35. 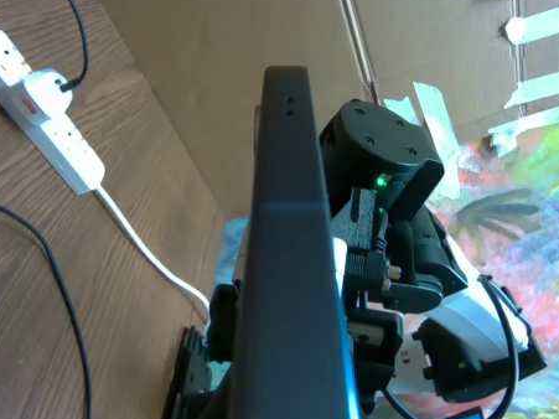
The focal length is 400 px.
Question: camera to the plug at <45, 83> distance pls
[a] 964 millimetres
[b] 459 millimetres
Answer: b

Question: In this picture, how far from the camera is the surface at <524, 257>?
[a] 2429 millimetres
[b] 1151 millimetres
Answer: b

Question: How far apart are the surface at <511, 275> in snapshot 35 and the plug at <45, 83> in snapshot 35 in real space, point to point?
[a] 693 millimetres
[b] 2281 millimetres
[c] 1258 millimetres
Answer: c

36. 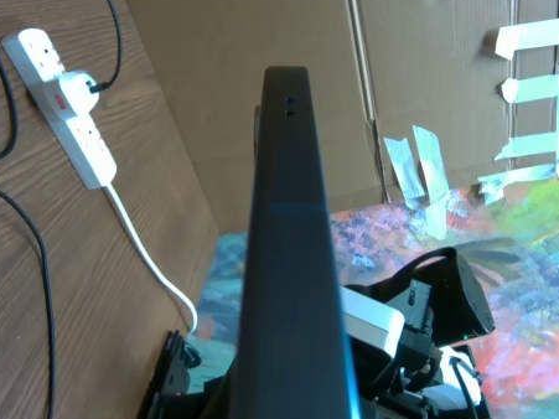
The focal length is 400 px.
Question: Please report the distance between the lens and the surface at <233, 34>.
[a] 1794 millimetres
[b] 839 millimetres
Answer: b

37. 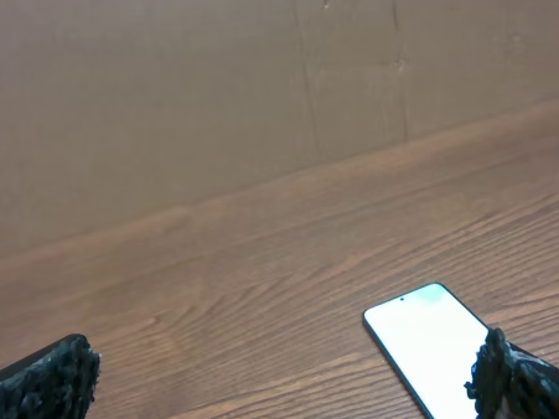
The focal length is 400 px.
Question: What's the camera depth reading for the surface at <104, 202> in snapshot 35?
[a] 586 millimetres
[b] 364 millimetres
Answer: a

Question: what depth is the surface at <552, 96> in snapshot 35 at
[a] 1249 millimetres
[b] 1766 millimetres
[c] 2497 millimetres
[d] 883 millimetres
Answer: d

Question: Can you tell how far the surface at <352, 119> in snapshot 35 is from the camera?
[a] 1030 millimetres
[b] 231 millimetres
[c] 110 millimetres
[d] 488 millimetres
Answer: b

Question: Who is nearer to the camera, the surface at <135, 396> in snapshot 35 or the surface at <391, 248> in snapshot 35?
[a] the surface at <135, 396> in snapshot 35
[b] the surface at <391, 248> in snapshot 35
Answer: b

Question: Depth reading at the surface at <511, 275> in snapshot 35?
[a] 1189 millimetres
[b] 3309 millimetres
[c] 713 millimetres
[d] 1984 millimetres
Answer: a

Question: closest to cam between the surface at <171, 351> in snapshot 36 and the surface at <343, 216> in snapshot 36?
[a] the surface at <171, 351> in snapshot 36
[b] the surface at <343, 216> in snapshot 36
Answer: a

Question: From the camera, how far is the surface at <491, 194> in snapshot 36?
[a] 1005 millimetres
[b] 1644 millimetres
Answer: a

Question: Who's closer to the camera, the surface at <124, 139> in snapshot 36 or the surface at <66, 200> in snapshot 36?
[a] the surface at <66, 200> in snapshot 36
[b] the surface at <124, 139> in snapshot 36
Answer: a

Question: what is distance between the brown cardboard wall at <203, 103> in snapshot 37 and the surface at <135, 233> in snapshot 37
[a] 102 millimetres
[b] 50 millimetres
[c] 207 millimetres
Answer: c

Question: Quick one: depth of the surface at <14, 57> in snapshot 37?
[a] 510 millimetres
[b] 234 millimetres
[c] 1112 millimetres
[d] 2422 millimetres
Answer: a

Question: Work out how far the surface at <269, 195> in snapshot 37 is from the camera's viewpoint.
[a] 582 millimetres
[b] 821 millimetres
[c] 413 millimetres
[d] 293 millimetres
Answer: a

